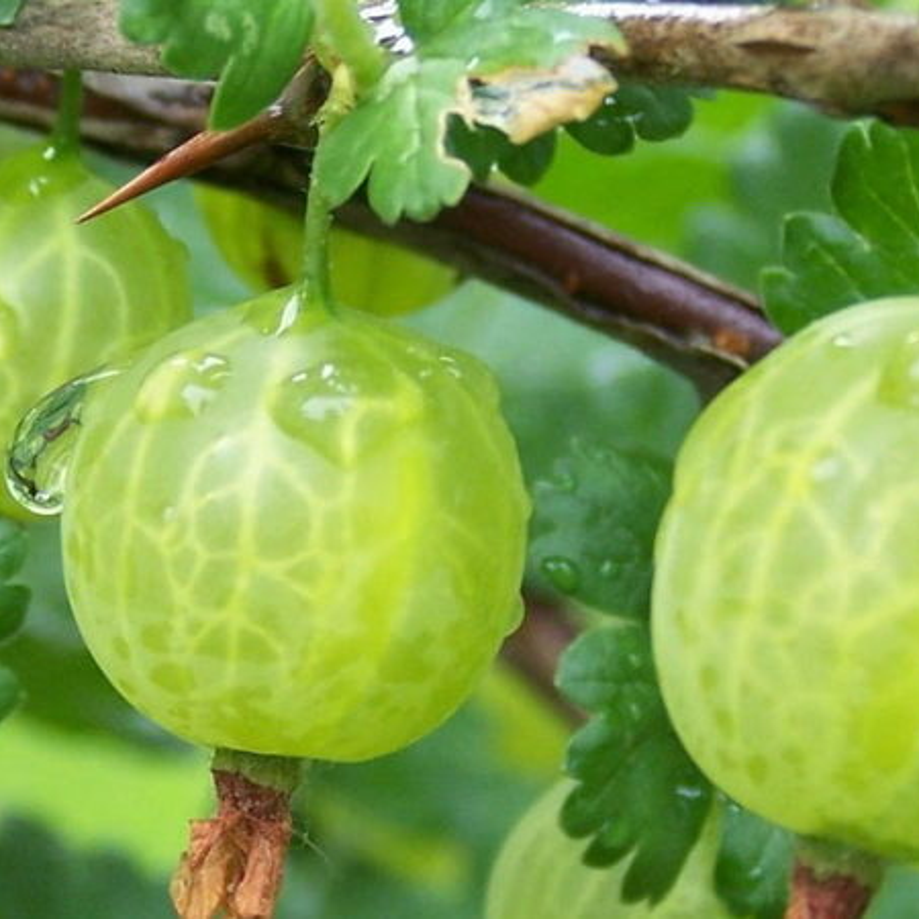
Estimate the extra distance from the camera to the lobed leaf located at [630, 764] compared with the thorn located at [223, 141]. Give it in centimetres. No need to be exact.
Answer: approx. 2 centimetres
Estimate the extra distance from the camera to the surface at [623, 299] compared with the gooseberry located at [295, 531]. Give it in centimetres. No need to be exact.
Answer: approx. 3 centimetres
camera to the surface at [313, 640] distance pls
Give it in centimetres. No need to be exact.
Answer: approx. 12 centimetres
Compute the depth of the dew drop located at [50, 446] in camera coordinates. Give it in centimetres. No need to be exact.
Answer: approx. 13 centimetres
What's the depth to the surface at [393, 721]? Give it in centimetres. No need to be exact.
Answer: approx. 12 centimetres
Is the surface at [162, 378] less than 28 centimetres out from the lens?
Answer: yes
